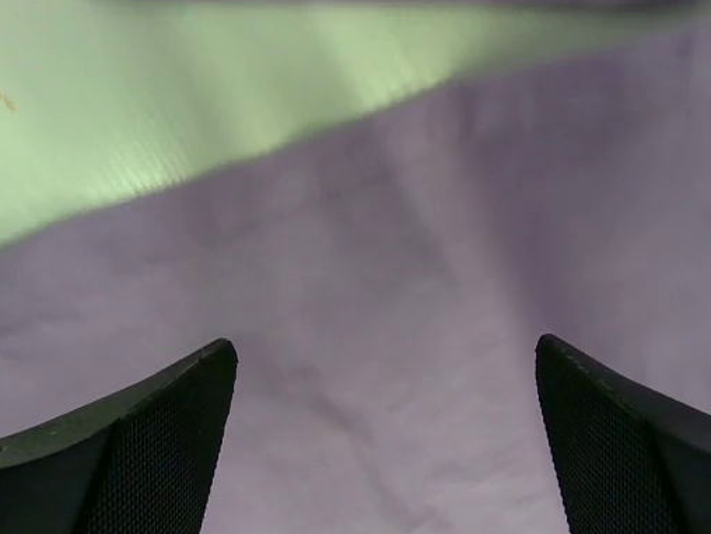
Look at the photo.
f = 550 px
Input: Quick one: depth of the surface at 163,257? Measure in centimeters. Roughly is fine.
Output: 17 centimeters
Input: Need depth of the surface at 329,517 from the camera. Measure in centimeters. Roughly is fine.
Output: 21 centimeters
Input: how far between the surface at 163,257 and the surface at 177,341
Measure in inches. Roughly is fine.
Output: 1 inch
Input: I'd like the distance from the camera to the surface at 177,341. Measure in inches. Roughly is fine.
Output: 7 inches
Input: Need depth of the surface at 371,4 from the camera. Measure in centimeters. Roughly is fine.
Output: 16 centimeters
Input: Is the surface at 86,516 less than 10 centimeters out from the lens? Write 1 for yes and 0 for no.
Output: 1
